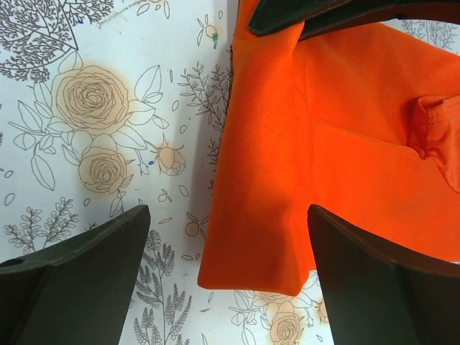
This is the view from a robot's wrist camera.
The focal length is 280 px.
Measured at the fingertips, my distance to the orange cloth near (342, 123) is 12.9 cm.
